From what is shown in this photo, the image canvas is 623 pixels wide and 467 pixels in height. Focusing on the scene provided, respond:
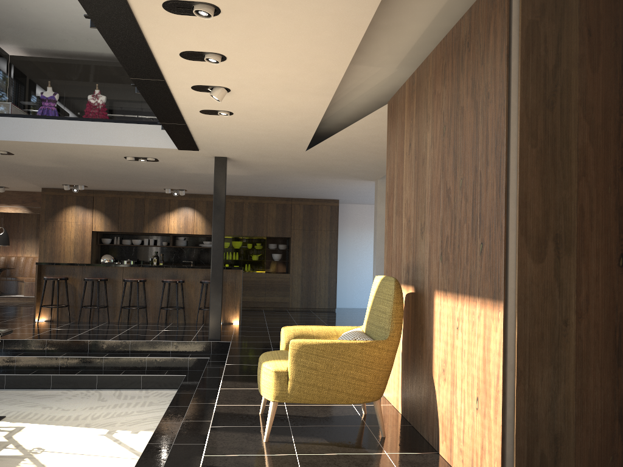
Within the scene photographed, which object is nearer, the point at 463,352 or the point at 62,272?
the point at 463,352

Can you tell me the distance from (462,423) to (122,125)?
613cm

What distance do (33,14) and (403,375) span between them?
98.9 ft

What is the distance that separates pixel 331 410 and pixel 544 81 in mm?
2889

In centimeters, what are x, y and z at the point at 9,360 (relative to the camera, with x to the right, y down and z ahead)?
(-400, 158, 715)

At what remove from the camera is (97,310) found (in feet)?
31.6

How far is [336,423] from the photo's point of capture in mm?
3985

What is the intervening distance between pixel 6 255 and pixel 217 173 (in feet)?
30.4

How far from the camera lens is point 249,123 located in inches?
235

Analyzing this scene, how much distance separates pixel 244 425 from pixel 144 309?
20.9 feet

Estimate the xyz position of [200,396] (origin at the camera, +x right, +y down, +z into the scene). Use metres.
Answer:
(-1.10, 1.54, 5.34)

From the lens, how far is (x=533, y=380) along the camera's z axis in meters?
2.60

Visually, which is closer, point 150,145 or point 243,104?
point 243,104

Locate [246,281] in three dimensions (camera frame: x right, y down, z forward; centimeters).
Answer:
(-155, 97, 1278)

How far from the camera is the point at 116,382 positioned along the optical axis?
702cm

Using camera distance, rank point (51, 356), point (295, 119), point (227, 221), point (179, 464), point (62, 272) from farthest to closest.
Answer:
point (227, 221) > point (62, 272) > point (51, 356) > point (295, 119) > point (179, 464)

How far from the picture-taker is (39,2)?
2696cm

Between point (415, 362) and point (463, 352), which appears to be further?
point (415, 362)

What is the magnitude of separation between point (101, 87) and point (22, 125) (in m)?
24.8

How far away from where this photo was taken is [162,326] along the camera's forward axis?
9.19 m

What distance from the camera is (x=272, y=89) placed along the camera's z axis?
4.74m

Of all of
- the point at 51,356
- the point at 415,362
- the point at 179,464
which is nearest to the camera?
the point at 179,464

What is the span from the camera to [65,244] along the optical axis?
487 inches
